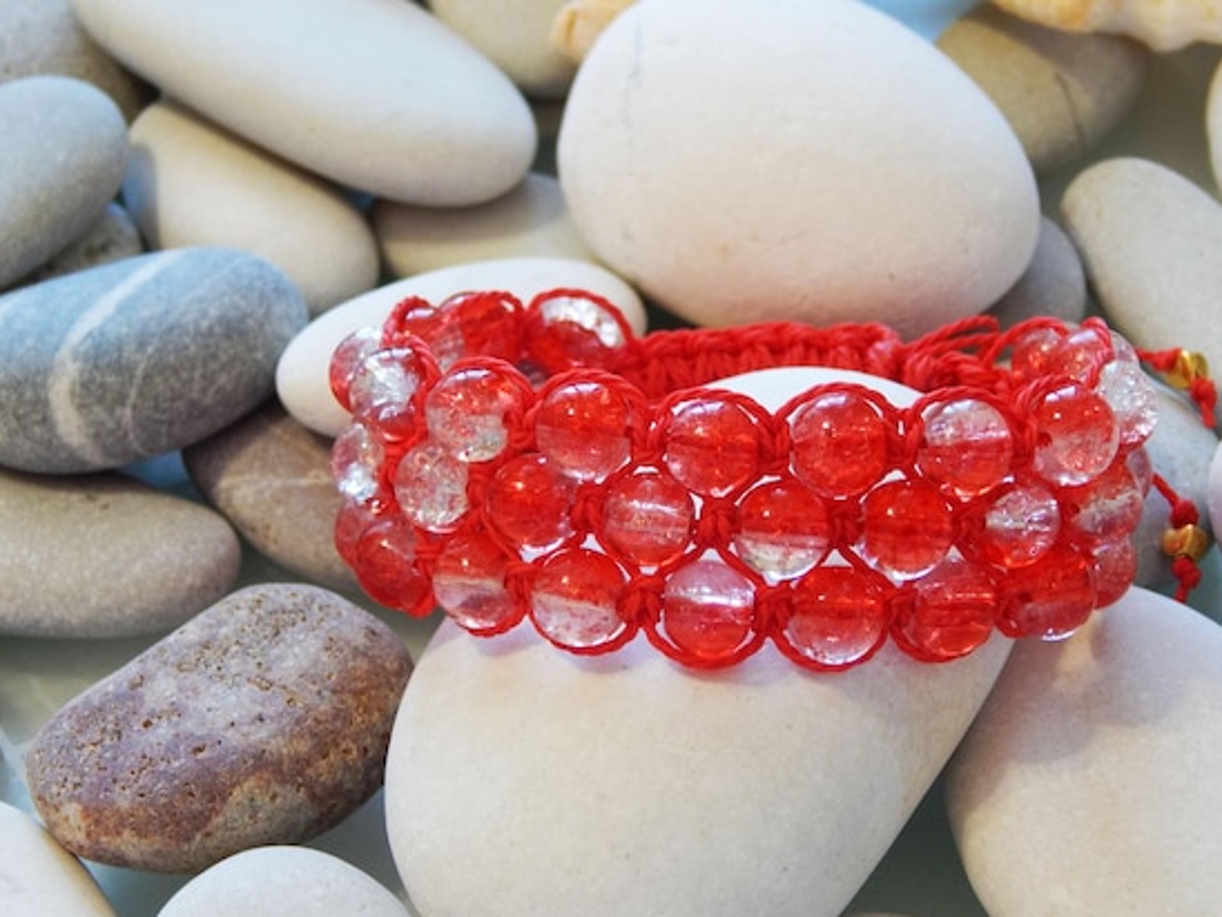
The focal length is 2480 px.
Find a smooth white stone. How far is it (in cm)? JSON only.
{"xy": [652, 811], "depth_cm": 18.7}
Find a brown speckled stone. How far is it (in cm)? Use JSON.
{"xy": [224, 735], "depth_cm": 19.9}
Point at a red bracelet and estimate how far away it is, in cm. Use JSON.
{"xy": [739, 478], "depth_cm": 19.0}
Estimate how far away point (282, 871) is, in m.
0.190
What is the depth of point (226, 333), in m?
0.228
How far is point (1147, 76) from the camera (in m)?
0.273
